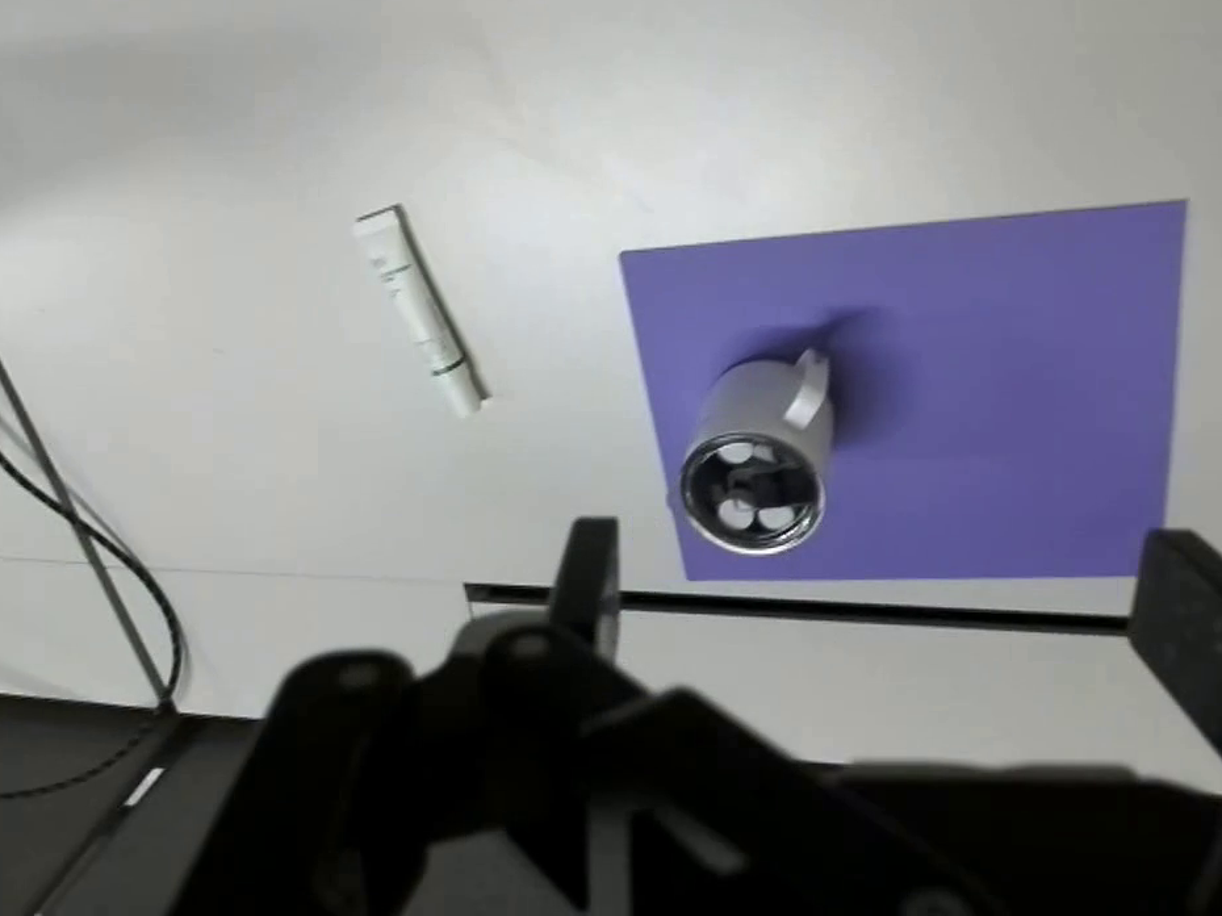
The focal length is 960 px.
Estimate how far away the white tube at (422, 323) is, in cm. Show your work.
Physical size ≈ 14.2 cm
Edge pixels: (374, 213), (463, 415)
Size in pixels = √((463 - 374)² + (415 - 213)²) = 221 px
Distance = focal length × physical size / size in pixels = 960 × 14.2 / 221 = 61.7 cm
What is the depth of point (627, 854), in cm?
9.8
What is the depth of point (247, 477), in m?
0.750
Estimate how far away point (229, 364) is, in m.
0.696
